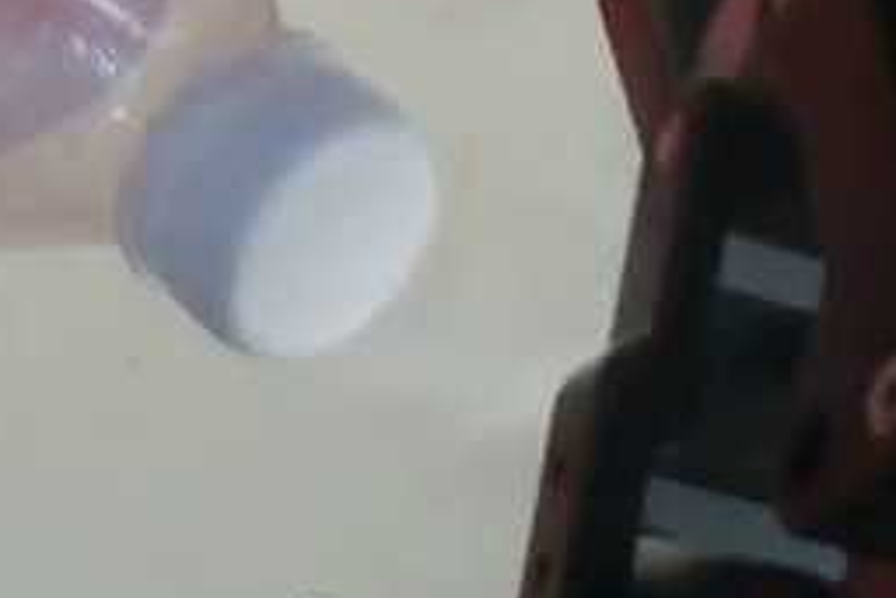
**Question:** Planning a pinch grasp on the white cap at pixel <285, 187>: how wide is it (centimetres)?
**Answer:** 3.3 cm

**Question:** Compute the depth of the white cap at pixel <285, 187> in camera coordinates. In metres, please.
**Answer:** 0.224 m

